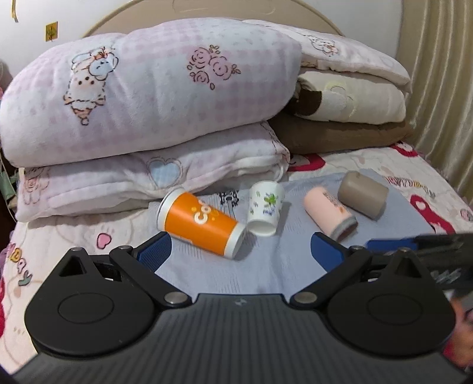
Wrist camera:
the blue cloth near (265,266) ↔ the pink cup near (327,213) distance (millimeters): 147
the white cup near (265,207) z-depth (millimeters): 375
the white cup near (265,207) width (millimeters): 56
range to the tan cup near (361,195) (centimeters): 41.4
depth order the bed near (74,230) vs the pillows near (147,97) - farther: bed
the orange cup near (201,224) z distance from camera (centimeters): 33.4
